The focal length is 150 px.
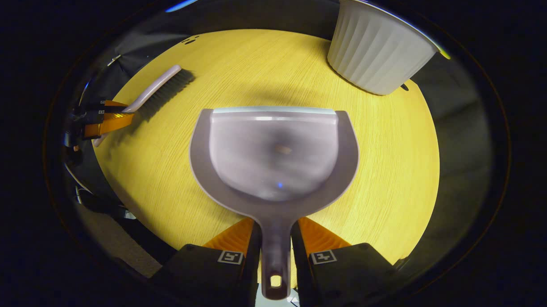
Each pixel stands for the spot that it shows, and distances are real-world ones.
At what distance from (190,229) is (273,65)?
38.1cm

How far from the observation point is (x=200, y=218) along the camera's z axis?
163 millimetres

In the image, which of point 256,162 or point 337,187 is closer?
point 337,187

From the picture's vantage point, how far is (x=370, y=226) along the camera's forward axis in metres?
0.154

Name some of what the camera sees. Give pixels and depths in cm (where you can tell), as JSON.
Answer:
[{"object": "tabletop", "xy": [387, 169], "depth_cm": 18.2}, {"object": "lilac dustpan", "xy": [275, 156], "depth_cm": 17.0}, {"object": "bin", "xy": [380, 53]}, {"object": "broom", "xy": [161, 87]}]

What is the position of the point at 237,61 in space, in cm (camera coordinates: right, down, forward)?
(-8.8, -24.8, 26.6)

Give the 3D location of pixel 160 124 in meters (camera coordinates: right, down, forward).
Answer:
(-0.223, -0.065, 0.211)

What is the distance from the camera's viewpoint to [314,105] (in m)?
0.219

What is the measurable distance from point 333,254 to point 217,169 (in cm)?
15.6

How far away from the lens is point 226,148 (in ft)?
0.564

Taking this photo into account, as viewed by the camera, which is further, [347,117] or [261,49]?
[261,49]

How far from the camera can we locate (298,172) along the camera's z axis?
164mm

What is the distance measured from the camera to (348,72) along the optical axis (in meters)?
0.205

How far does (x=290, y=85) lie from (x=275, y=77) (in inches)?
1.51

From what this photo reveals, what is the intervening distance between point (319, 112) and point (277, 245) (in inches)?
6.70

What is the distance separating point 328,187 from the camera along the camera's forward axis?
0.482ft

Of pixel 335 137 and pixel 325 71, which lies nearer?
pixel 335 137

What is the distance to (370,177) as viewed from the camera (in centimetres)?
17.9
